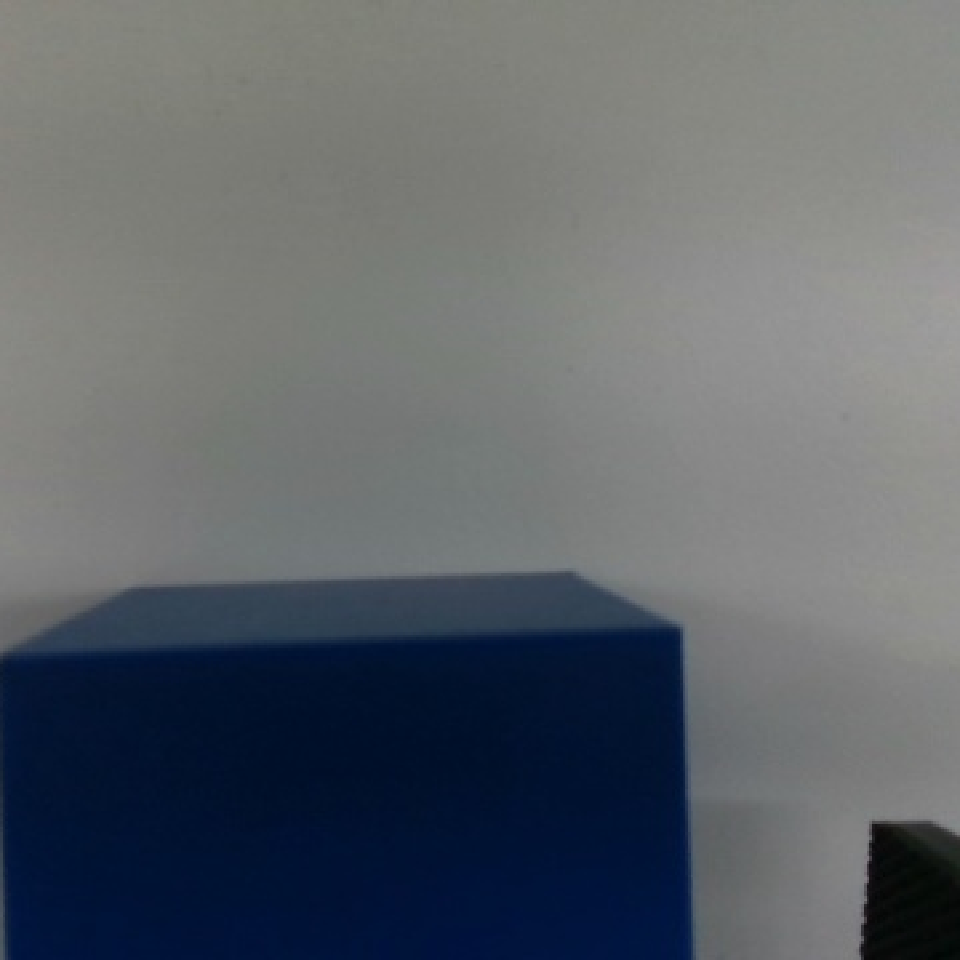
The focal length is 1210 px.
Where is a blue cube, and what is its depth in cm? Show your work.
Pixel: (345, 777)
Endpoints: (1, 766), (686, 766)
Size in pixels = 686 − 1 = 685 px
True size ≈ 6.0 cm
Distance from the camera = focal length × true size / size in pixels = 1210 × 6.0 / 685 = 10.6 cm
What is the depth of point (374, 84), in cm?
14.3
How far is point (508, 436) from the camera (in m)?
0.15
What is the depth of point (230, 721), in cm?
10.3
